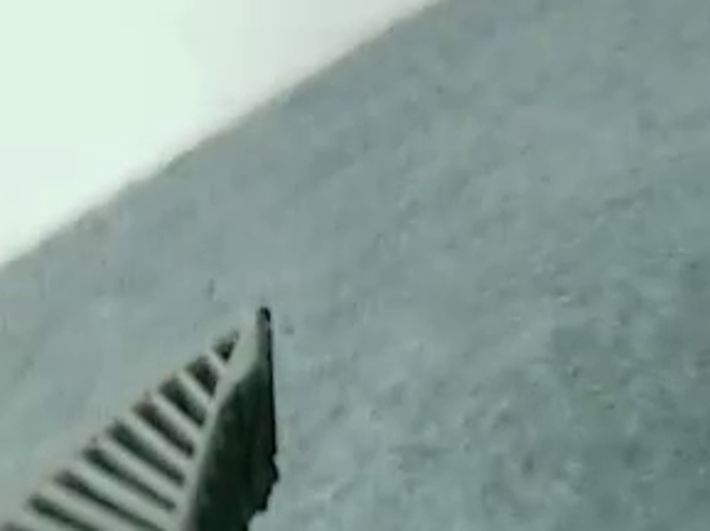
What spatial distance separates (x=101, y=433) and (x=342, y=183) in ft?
1.067

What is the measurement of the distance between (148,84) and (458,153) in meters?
0.125

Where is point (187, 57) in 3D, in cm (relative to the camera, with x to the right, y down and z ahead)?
(-6.6, -8.2, 43.3)

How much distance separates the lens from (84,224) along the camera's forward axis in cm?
46.0

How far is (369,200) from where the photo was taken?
0.415 metres

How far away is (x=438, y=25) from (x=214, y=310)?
0.149 meters

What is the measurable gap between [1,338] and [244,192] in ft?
0.358

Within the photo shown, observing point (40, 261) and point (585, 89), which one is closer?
point (585, 89)

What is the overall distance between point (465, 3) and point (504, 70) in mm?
44

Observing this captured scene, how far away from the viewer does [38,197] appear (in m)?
0.451

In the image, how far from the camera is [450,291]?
15.08 inches

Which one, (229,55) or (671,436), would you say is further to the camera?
(229,55)

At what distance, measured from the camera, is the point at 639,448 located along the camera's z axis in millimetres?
333

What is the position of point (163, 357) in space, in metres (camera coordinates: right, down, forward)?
(-0.069, 0.033, 0.410)

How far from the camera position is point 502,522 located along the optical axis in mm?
336

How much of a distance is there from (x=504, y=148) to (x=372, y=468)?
0.126m

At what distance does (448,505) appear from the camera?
345 mm

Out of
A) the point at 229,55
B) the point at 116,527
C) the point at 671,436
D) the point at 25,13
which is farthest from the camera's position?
the point at 229,55

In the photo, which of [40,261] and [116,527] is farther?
[40,261]

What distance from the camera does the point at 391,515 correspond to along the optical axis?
0.349m

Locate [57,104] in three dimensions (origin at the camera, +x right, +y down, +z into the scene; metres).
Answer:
(-0.114, -0.062, 0.423)

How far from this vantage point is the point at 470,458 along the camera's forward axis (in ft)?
1.147

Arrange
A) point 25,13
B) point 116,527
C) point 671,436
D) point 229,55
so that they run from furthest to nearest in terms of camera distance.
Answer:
1. point 229,55
2. point 25,13
3. point 671,436
4. point 116,527
